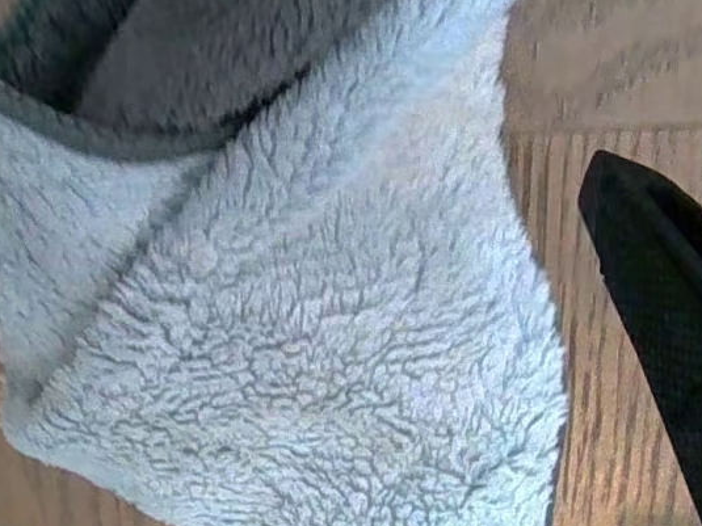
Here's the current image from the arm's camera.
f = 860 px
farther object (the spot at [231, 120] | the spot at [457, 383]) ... The spot at [457, 383]
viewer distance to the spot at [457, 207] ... 14.9 cm
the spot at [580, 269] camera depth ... 19.3 cm
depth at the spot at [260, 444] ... 15.3 cm
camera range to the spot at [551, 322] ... 17.2 cm
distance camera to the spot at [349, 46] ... 12.1 cm
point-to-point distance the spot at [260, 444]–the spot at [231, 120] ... 6.3 cm
